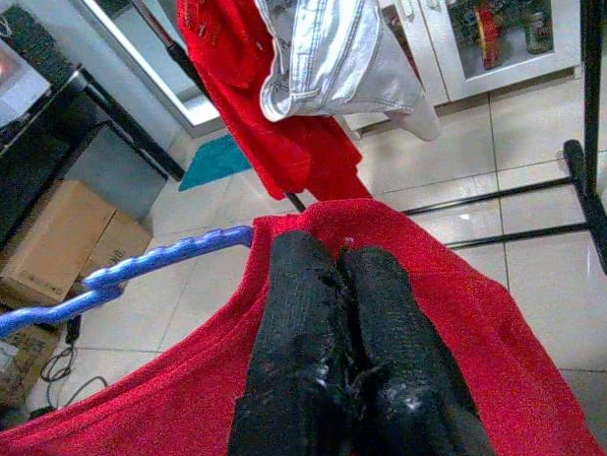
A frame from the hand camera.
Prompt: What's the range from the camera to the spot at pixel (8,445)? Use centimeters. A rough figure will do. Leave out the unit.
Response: 16

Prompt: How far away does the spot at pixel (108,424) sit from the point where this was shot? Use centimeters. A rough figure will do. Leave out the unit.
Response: 15

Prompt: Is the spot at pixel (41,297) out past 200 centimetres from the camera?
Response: no

